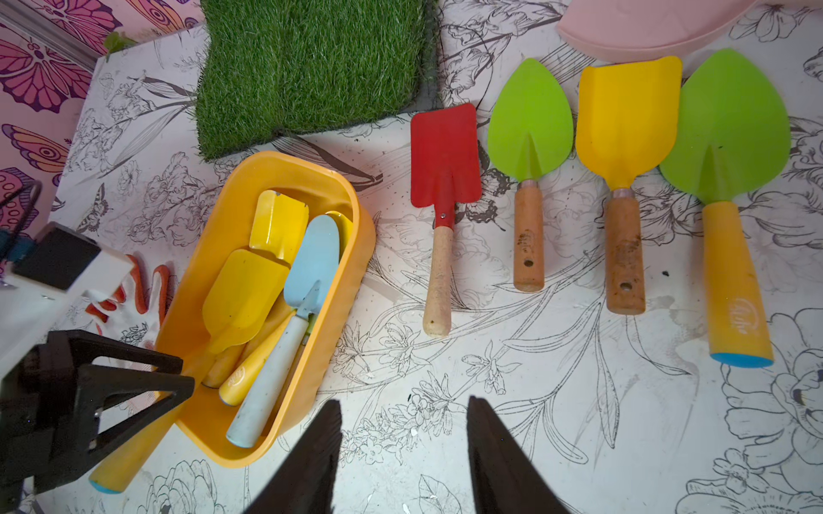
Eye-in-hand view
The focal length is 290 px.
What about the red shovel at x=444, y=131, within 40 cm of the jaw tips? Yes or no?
yes
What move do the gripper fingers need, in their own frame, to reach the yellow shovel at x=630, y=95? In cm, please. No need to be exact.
I'd say 18 cm right, 9 cm up and 20 cm forward.
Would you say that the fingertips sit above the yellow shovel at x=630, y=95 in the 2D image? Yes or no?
No.
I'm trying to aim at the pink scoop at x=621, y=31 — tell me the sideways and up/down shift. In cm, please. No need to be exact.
19 cm right and 14 cm up, roughly.
